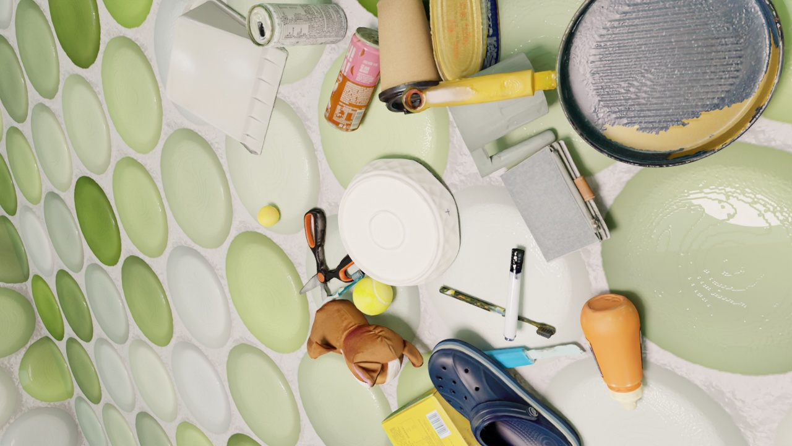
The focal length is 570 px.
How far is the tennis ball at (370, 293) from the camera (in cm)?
93.4
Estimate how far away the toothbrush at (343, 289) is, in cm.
96.7
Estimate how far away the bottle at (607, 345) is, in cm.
69.3
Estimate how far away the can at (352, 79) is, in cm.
83.5
